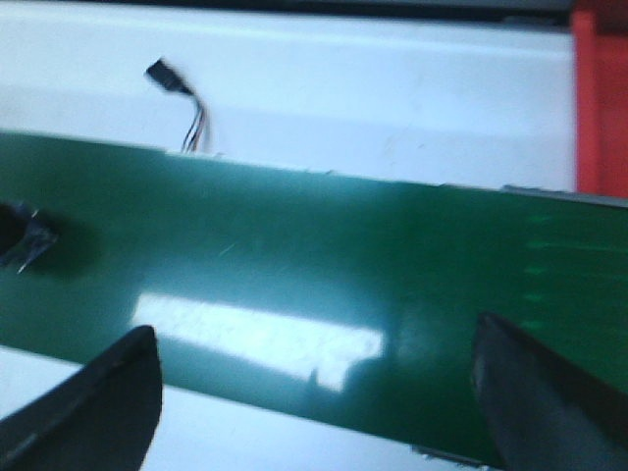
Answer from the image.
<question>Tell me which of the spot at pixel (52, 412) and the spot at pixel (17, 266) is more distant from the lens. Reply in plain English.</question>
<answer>The spot at pixel (17, 266) is more distant.</answer>
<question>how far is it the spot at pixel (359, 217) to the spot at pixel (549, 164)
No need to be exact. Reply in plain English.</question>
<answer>They're about 6 inches apart.</answer>
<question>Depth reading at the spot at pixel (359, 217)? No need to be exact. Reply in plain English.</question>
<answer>About 11 inches from the camera.</answer>
